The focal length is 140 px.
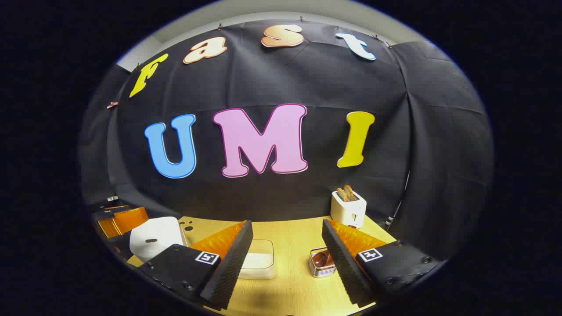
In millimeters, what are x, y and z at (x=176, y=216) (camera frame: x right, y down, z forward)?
(-678, 395, 653)

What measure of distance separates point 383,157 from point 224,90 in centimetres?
82.9

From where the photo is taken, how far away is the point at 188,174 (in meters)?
0.526

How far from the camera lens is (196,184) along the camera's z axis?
22.41 inches

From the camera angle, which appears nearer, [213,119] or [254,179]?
[213,119]

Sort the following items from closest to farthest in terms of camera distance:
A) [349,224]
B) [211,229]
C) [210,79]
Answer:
[210,79] → [349,224] → [211,229]

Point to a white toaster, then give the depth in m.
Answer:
(348, 206), 0.522 m

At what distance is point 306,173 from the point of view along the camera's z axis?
0.607 m

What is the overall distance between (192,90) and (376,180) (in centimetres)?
101.3

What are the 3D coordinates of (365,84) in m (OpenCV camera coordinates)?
(0.394, -0.419, 0.486)

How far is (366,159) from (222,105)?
710mm

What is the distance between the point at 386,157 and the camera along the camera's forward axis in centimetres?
60.8

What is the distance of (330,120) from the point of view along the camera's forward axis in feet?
1.753

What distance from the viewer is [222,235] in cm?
10.5

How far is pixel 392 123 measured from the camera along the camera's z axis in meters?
0.555

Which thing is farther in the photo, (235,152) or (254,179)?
(254,179)

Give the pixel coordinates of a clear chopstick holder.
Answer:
(320,262)

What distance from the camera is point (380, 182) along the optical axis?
642mm

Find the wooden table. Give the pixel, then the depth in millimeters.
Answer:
[290,245], 497 millimeters

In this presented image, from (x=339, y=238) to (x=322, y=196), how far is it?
60.3cm
